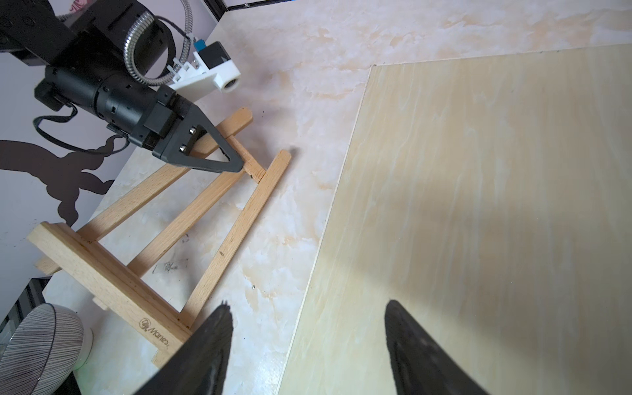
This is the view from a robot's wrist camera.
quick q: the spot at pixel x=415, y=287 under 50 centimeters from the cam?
yes
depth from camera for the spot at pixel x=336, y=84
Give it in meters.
The spot at pixel x=336, y=84 sits about 0.327 meters away.
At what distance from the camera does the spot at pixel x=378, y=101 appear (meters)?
Roughly 0.282 meters from the viewpoint.
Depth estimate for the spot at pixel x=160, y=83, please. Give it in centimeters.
25.4 centimeters, roughly.
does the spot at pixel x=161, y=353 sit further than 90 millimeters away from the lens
yes
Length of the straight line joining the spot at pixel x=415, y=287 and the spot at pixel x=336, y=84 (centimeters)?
Looks like 26.7 centimeters.
